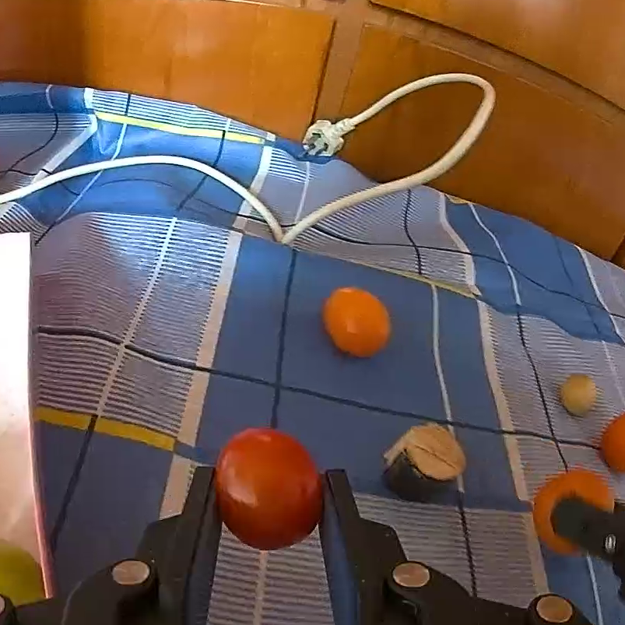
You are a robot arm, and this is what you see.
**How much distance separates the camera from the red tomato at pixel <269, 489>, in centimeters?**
10.6 centimeters from the camera.

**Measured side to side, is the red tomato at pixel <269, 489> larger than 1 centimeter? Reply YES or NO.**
YES

